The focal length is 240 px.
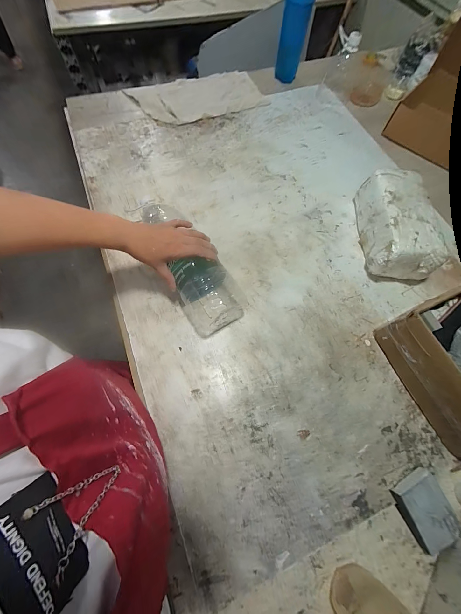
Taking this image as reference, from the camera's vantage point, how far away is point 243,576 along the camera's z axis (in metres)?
0.352

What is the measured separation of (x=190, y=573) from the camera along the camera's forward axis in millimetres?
352

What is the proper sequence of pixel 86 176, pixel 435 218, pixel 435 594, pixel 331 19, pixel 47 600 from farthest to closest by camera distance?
pixel 331 19 → pixel 86 176 → pixel 435 218 → pixel 435 594 → pixel 47 600

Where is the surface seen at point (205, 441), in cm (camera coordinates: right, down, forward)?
(-4.3, 23.0, 41.3)

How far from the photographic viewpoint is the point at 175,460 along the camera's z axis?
398 millimetres

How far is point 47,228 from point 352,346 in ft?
1.786

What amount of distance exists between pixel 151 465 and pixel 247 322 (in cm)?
30.6

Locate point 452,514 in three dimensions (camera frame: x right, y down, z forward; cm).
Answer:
(36.2, 33.9, 39.0)

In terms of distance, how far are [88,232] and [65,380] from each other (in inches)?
8.22

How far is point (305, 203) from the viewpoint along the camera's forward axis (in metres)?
0.636

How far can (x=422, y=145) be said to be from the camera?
0.715 meters

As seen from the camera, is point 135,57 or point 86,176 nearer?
point 86,176

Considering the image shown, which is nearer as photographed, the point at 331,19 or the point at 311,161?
the point at 311,161

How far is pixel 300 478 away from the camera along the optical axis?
40.3cm

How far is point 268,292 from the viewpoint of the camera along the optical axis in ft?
1.745

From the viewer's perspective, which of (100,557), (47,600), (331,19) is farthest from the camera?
(331,19)

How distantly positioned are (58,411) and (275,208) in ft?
1.972

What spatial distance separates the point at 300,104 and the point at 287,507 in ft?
3.517

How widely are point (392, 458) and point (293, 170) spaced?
0.706 meters

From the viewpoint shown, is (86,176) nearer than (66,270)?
Yes

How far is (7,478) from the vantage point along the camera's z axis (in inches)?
5.97

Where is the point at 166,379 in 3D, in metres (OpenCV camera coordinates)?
(-0.118, 0.135, 0.449)

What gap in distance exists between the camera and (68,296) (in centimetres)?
160.9
